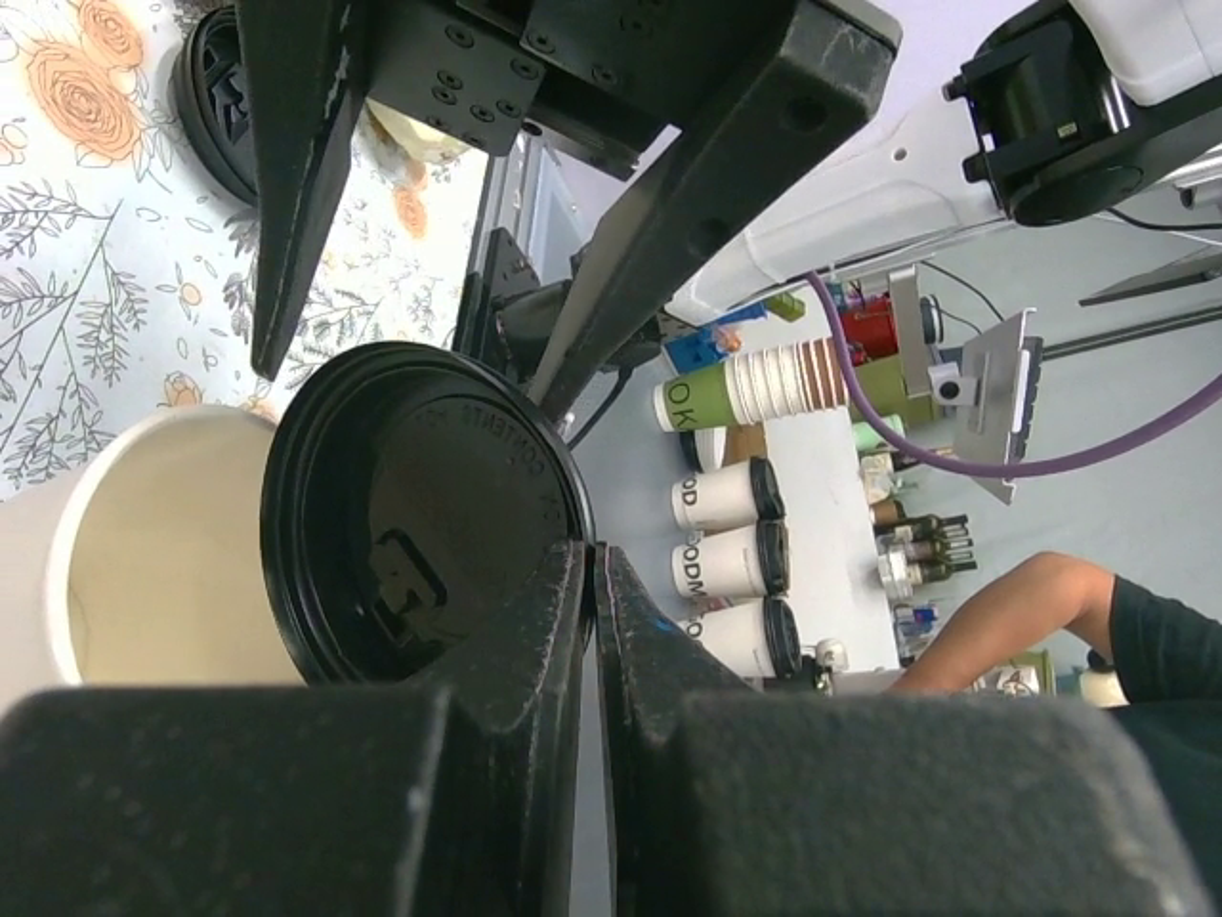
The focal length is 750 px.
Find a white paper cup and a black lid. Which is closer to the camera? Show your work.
White paper cup: at (134, 568), depth ≈ 21.4 cm
Black lid: at (770, 507), depth ≈ 87.2 cm
Compare the depths: 21.4 < 87.2
Closer to the camera: white paper cup
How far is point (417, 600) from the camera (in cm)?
17.6
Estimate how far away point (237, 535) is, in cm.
20.7
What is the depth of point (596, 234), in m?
0.195
